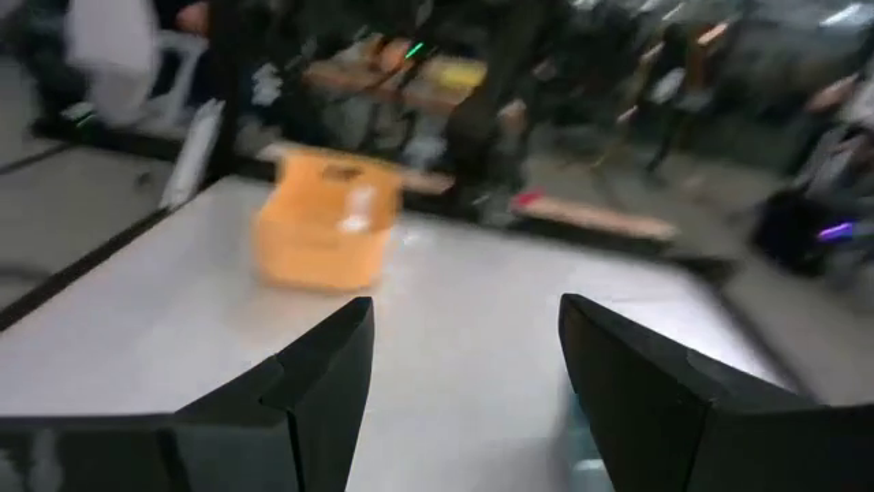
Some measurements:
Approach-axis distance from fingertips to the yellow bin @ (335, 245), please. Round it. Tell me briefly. About 0.30 m, forward only.
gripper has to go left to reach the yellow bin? yes
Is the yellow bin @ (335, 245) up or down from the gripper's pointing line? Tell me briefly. Move the gripper down.
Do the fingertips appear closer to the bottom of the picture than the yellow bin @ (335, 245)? Yes.
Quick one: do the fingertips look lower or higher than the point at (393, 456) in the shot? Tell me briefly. The fingertips are higher in the shot.
